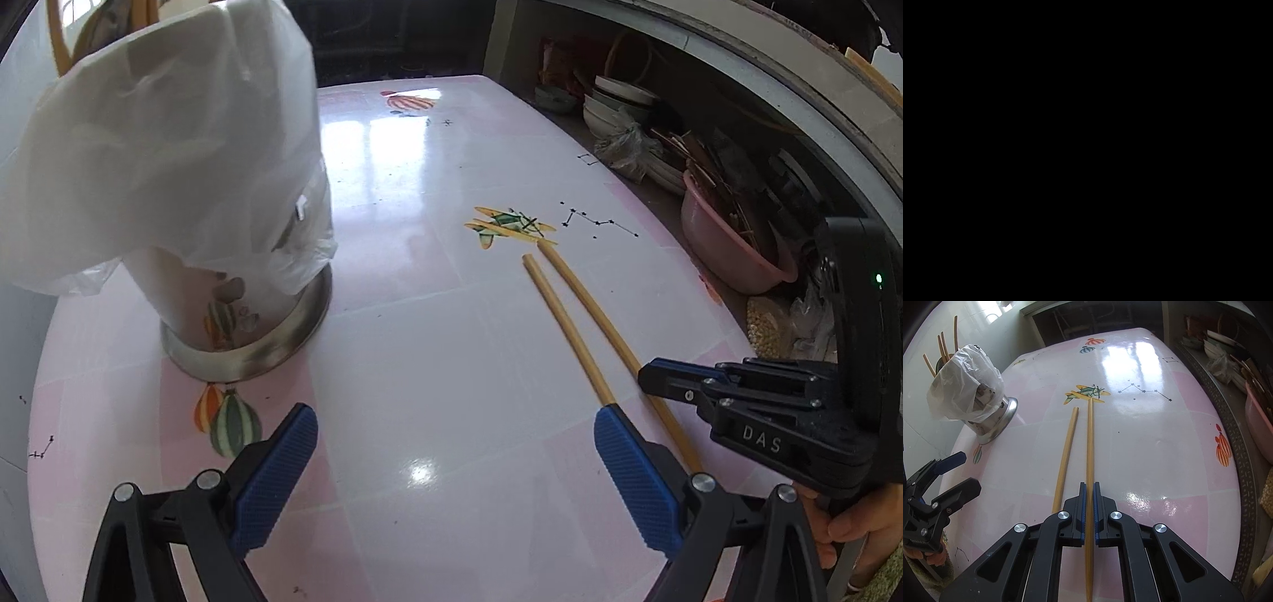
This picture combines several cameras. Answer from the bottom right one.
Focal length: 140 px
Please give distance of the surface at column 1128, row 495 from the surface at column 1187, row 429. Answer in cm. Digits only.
10.0
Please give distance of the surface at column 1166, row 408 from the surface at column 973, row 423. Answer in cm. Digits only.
29.5
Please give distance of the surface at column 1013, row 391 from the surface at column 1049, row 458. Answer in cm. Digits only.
23.7
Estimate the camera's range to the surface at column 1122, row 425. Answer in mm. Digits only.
156
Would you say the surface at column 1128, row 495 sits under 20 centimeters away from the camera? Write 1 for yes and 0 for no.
1
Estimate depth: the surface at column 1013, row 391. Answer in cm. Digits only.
27.7
